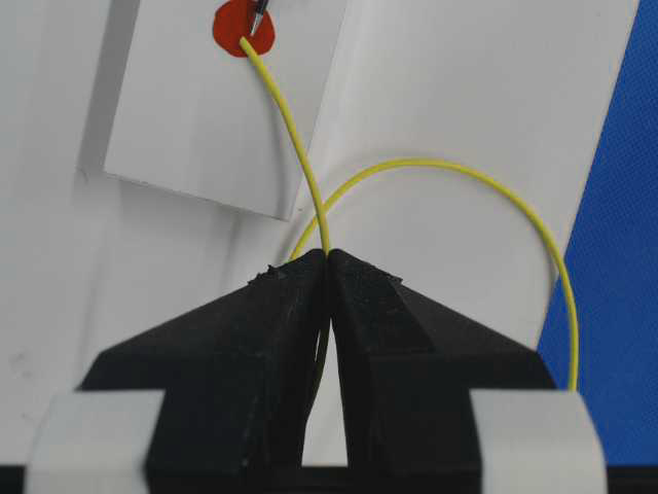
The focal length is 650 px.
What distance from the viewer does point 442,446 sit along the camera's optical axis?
0.064 meters

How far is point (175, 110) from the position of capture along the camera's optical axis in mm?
184

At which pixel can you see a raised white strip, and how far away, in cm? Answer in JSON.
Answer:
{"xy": [206, 112], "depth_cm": 18.5}

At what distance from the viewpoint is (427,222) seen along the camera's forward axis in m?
0.211

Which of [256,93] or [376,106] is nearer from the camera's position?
[256,93]

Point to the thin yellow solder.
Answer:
(301,153)

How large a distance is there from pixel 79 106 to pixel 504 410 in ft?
0.569

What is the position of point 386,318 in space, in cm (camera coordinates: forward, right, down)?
(9.9, 1.0, 1.1)

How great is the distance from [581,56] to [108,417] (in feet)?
0.628

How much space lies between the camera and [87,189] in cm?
20.5

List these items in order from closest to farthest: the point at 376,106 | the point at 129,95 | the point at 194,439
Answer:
the point at 194,439
the point at 129,95
the point at 376,106

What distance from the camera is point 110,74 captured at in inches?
7.91

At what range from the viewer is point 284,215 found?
0.189 meters

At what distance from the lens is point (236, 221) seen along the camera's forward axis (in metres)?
0.208

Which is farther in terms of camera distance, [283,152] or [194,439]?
[283,152]

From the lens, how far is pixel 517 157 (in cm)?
21.0

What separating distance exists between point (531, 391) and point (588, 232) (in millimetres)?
166

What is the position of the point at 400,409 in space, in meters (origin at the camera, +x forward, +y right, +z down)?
(0.069, 0.009, 0.018)

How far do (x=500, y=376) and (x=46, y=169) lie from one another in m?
0.172
